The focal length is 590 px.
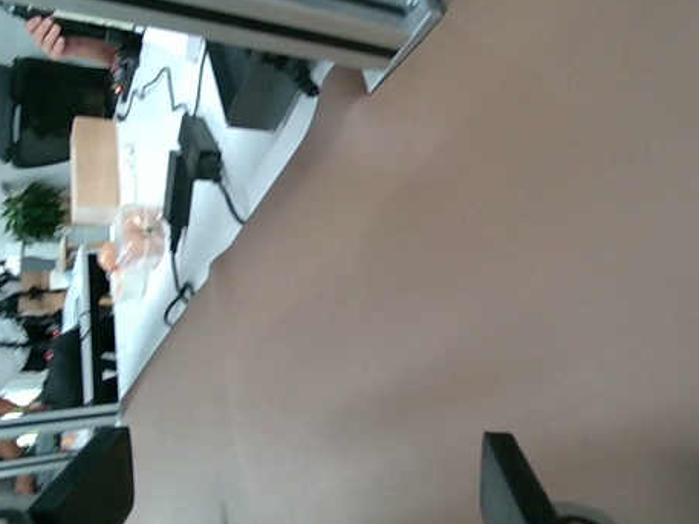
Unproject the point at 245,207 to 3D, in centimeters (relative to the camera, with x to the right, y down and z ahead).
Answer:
(-11.5, -6.1, 65.0)

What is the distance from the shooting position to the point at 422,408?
38.0 cm

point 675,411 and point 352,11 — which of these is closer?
point 675,411

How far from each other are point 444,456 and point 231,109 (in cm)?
35.1

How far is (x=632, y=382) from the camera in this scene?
255 millimetres

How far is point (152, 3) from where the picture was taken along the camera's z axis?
0.304 metres

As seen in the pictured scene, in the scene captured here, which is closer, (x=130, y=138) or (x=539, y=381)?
(x=539, y=381)

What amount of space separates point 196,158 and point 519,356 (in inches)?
21.57

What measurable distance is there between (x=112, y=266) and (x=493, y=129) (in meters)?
0.925

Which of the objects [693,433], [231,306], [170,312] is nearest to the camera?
[693,433]

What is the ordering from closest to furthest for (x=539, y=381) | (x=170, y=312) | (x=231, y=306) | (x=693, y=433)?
(x=693, y=433) < (x=539, y=381) < (x=231, y=306) < (x=170, y=312)

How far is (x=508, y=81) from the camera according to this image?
12.39 inches

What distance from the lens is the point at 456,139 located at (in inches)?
13.80

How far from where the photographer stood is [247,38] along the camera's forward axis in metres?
0.342

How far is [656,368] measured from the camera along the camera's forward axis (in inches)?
9.64

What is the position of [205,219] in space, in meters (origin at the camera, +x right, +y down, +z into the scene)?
(-0.188, -0.057, 0.771)

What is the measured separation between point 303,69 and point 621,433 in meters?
0.364

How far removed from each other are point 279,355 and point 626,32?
1.357ft

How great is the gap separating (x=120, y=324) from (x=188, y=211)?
1.873ft

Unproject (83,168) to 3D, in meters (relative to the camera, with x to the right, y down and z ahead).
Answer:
(-0.619, -0.218, 1.362)

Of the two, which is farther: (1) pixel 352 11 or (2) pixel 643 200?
(1) pixel 352 11

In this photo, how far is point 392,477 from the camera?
0.408m

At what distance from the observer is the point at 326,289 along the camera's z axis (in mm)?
488
